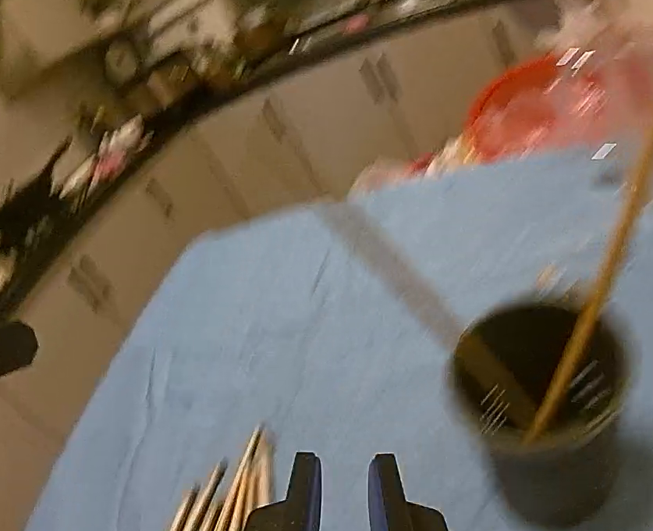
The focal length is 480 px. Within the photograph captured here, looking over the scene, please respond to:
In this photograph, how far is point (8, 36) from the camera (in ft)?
4.394

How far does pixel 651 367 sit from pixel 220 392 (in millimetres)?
355

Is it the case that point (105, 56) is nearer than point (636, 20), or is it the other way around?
point (636, 20)

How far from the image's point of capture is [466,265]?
16.02 inches

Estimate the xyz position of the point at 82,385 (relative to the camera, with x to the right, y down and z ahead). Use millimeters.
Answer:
(-649, 295, 1124)

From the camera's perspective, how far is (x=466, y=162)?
77.8 centimetres

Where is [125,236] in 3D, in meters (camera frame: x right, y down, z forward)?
(-0.603, -0.101, 1.364)

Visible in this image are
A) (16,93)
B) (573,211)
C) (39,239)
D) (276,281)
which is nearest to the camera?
(573,211)

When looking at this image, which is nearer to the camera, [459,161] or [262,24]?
[459,161]

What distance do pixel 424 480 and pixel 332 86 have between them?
1406 millimetres

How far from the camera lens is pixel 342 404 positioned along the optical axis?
347 mm

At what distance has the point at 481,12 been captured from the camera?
1.189 m

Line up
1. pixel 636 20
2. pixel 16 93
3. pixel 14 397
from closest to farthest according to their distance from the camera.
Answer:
pixel 636 20
pixel 14 397
pixel 16 93

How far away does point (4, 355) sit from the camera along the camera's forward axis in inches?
5.90

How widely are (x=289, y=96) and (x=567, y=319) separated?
1482 millimetres

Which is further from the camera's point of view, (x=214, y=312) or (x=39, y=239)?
(x=39, y=239)

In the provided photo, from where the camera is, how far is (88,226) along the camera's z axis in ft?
4.108

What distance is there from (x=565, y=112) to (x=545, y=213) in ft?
1.045

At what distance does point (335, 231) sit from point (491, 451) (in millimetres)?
404

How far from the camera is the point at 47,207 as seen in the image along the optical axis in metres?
1.378

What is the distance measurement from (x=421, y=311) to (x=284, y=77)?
4.314 feet

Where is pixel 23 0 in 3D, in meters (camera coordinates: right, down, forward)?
(-1.116, -1.048, 1.334)

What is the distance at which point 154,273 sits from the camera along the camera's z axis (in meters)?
1.440
